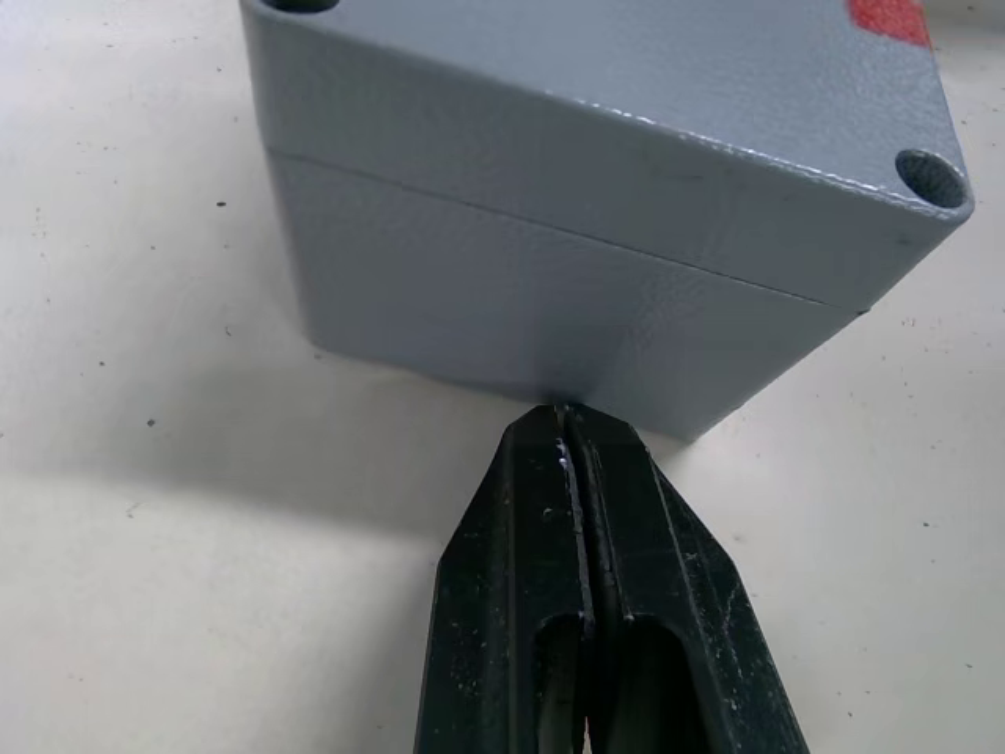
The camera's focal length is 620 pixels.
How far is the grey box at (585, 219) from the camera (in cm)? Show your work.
Physical span ≈ 6.8 cm
Opposite edges: (285, 219), (964, 219)
Apparent span = 964 − 285 = 679 px
Depth = focal length × physical span / apparent span = 620 × 6.8 / 679 = 6.2 cm
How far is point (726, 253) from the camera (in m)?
0.06
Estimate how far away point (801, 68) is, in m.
0.06
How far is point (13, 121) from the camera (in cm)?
11.0
